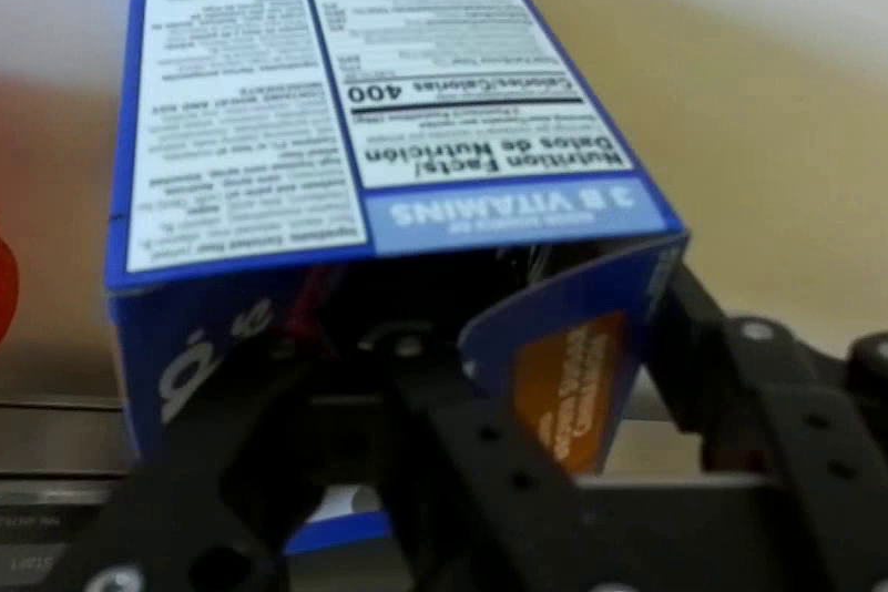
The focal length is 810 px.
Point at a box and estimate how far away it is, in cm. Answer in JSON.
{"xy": [371, 144], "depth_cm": 13.8}
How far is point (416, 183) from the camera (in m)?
0.131
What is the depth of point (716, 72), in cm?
29.7
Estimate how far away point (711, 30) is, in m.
0.285
